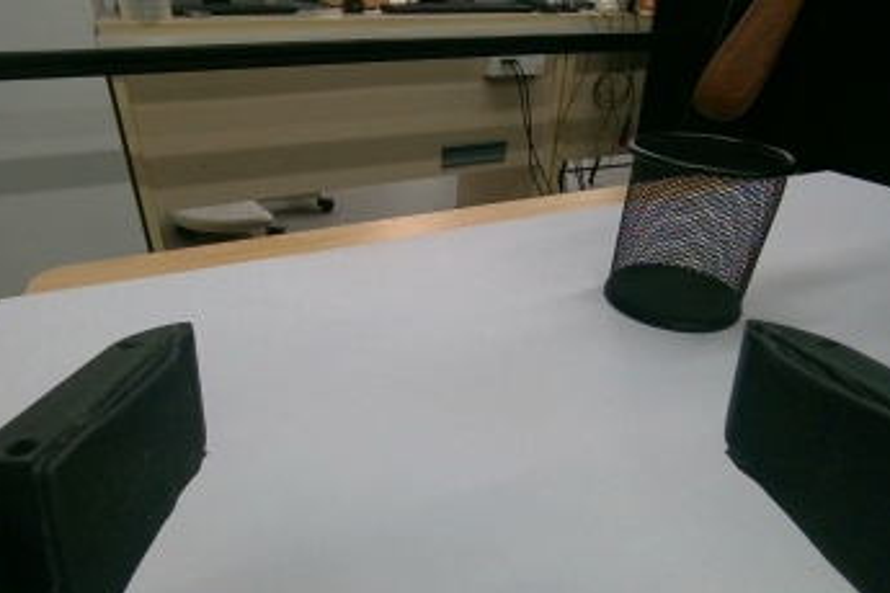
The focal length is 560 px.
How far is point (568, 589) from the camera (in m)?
0.188
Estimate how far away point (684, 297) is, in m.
0.324
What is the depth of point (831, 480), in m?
0.071
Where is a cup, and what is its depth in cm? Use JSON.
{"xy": [708, 179], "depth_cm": 28.8}
